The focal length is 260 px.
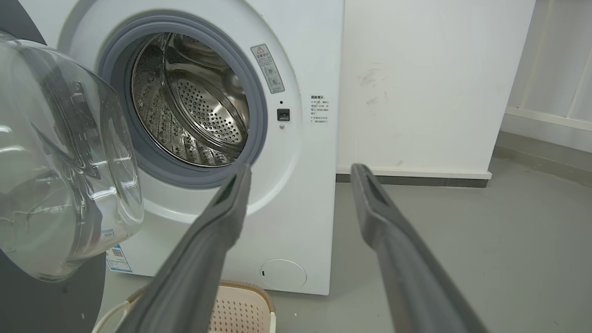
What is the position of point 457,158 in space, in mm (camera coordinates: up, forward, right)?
(34, 1048, 665)

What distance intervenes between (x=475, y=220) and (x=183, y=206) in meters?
0.97

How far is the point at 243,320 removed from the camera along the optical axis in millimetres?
555

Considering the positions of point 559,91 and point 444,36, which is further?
point 559,91

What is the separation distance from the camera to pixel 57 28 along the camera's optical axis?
422 millimetres

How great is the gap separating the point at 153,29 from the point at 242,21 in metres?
0.16

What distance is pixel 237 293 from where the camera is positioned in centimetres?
54.6

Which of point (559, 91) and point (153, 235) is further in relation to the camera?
point (559, 91)

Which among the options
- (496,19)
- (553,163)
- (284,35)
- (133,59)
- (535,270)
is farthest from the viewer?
(553,163)

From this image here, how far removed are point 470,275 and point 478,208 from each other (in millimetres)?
364

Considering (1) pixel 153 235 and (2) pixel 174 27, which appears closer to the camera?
(2) pixel 174 27

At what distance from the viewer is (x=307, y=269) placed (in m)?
0.61

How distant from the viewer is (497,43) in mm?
857

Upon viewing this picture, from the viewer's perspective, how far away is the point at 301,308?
0.65 m

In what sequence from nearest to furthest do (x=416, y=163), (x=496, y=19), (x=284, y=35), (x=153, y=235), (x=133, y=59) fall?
(x=284, y=35), (x=133, y=59), (x=153, y=235), (x=496, y=19), (x=416, y=163)

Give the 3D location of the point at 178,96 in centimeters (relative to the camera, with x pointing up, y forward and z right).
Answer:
(24.0, 86.7, -40.4)

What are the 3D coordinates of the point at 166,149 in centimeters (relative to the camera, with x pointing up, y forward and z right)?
(4.0, 61.5, -31.3)

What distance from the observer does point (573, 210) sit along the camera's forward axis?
0.94m

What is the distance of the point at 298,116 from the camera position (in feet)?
1.49

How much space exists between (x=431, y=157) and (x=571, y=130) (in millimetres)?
889

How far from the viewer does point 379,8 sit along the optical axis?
33.49 inches

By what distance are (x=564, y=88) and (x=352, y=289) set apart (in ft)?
4.79

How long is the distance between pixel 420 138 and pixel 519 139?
764 millimetres
